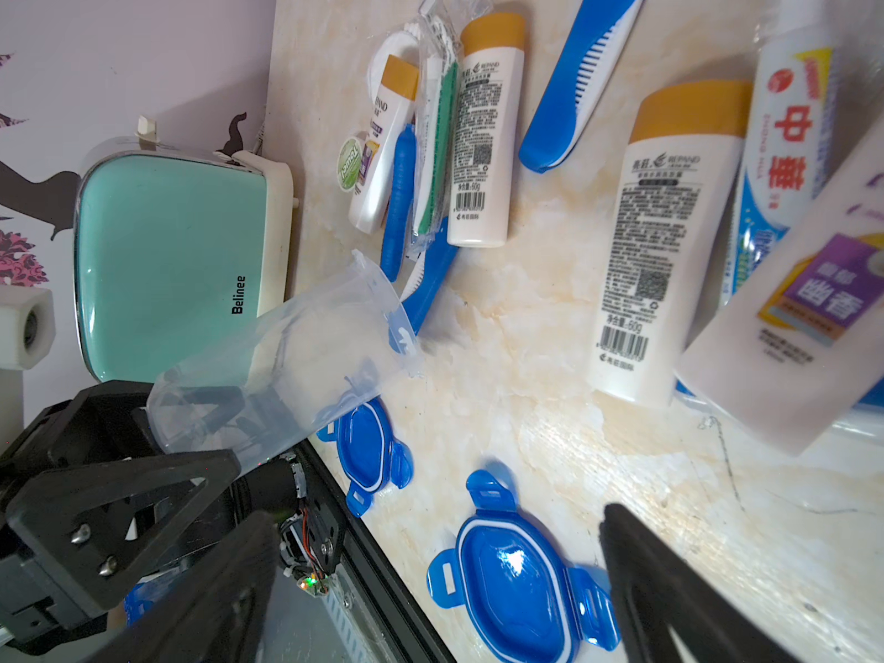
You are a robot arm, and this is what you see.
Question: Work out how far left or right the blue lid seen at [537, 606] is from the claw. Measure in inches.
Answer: right: 2.3 in

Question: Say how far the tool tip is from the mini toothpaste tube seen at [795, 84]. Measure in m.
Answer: approximately 0.166 m

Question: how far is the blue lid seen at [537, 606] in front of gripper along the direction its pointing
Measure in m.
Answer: approximately 0.063 m

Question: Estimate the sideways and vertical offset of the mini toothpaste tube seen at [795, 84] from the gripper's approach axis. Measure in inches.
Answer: right: 4.4 in and up: 3.8 in

